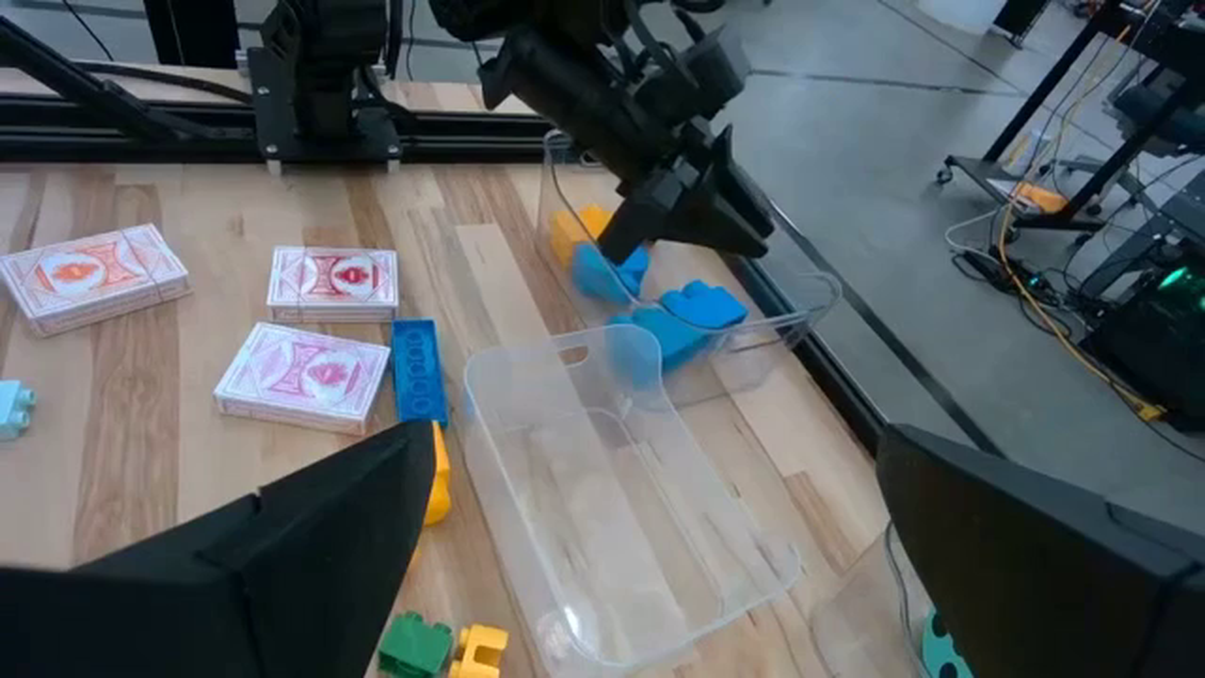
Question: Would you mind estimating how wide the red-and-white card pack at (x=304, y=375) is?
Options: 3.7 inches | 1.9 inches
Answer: 3.7 inches

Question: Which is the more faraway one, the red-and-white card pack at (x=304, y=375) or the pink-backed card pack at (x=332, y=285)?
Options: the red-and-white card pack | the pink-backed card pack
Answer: the pink-backed card pack

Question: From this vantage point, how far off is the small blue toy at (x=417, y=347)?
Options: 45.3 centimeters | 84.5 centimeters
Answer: 45.3 centimeters

